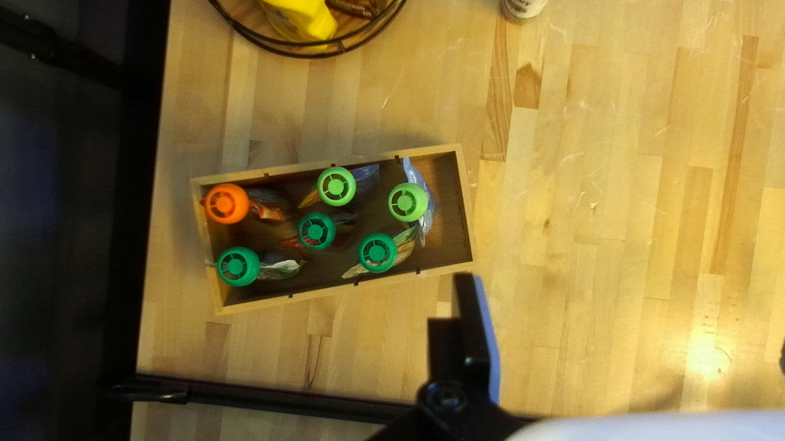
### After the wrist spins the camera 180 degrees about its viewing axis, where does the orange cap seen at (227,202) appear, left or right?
right

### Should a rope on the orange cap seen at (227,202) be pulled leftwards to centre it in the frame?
no

